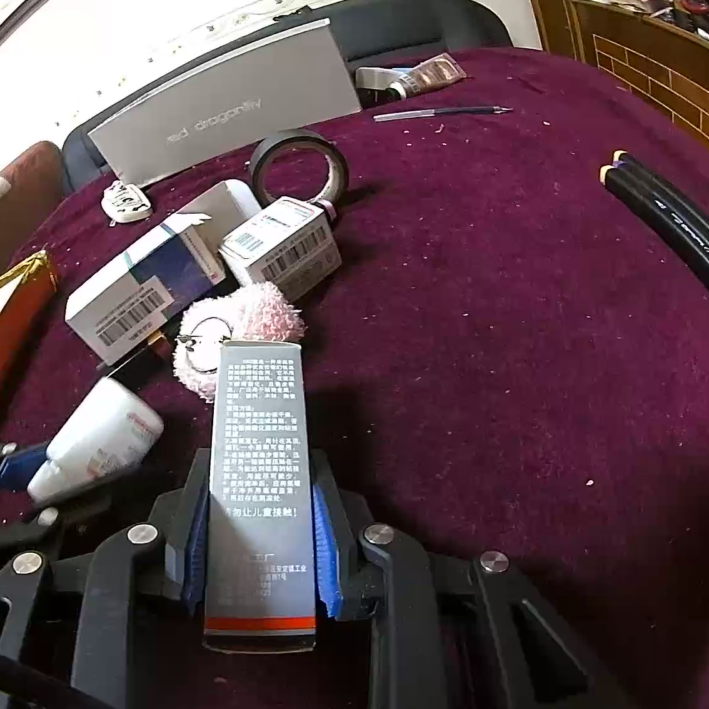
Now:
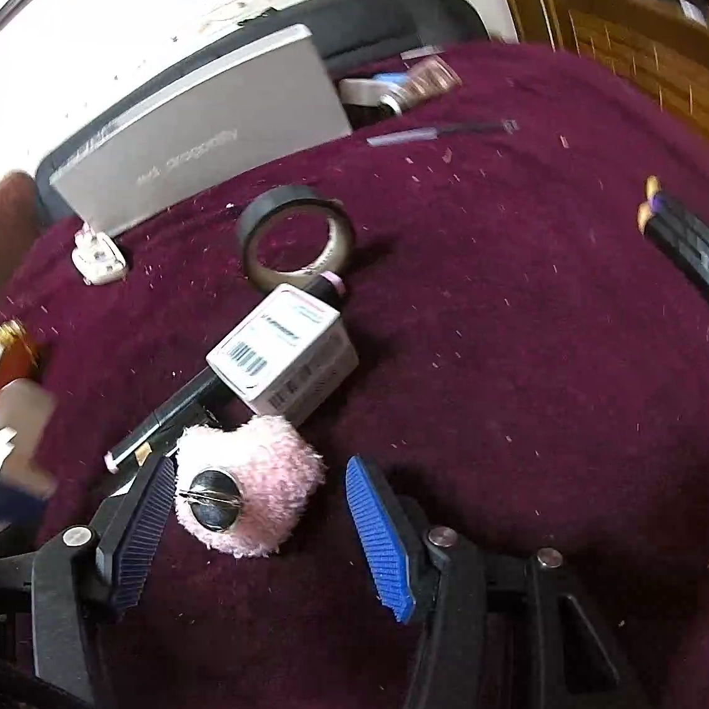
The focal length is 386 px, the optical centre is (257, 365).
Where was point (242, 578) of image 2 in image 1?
hidden
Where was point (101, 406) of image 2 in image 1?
hidden
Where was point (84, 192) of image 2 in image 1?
[120, 143]
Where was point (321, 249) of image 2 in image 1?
[320, 187]
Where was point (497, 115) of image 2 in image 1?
[490, 102]
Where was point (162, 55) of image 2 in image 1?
[198, 42]
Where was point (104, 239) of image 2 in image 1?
[132, 189]
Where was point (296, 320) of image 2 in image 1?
[290, 216]
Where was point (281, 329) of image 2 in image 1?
[277, 222]
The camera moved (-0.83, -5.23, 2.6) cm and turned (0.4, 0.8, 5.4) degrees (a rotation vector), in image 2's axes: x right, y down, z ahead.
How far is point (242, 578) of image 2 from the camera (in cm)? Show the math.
Same point in image 1: hidden, so can't triangulate
Estimated depth ≈ 13.0 cm
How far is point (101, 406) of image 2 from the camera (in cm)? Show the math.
Same point in image 1: hidden, so can't triangulate
Estimated depth ≈ 23.2 cm
